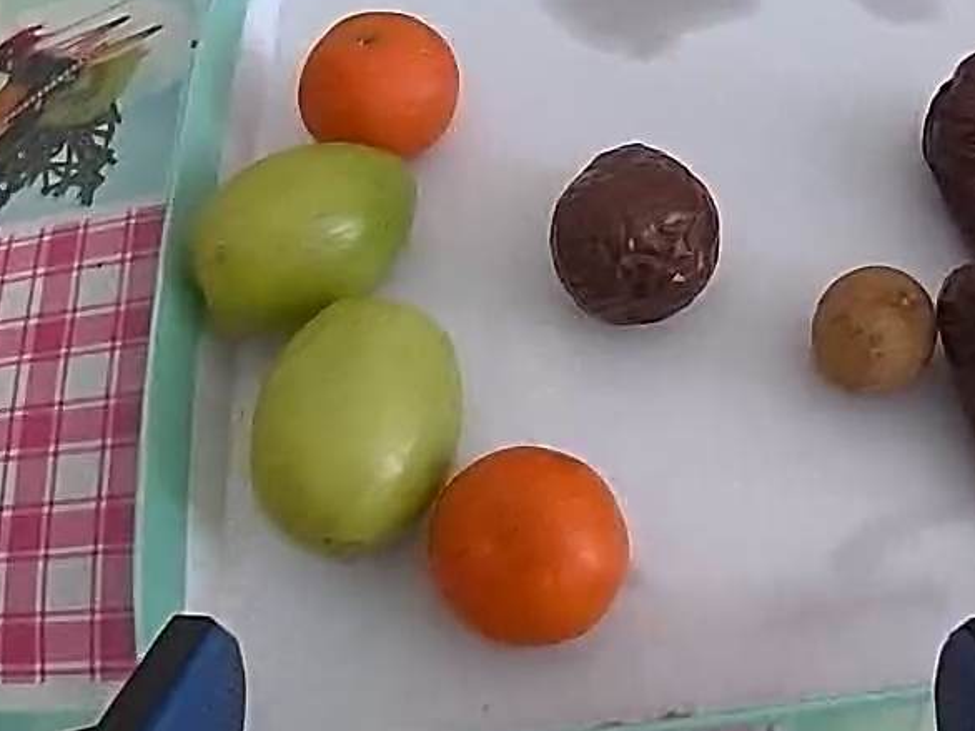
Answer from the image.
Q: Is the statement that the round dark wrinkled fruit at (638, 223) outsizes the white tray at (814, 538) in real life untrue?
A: Yes.
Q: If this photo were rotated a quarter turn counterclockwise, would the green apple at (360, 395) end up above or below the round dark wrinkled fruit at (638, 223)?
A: Below.
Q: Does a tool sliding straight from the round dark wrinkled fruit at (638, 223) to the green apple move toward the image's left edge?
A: Yes.
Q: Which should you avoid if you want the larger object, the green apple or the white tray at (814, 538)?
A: The green apple.
